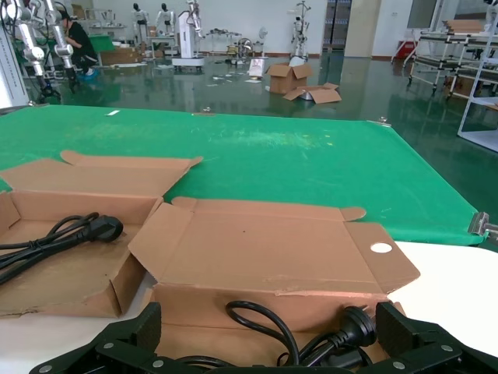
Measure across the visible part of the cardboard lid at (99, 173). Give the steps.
Physical span ≈ 29.4 cm
Edges: (7, 169), (180, 177)
Span in the image = √((180 - 7)² + (177 - 169)²) = 173 px
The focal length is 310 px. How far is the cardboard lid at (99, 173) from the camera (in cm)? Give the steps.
Depth = focal length × physical span / span in the image = 310 × 29.4 / 173 = 52.7 cm
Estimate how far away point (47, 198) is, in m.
0.465
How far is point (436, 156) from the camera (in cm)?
230.6
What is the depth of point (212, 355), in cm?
29.0
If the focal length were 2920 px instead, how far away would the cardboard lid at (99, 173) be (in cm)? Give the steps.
Depth = focal length × physical span / span in the image = 2920 × 29.4 / 173 = 496.2 cm
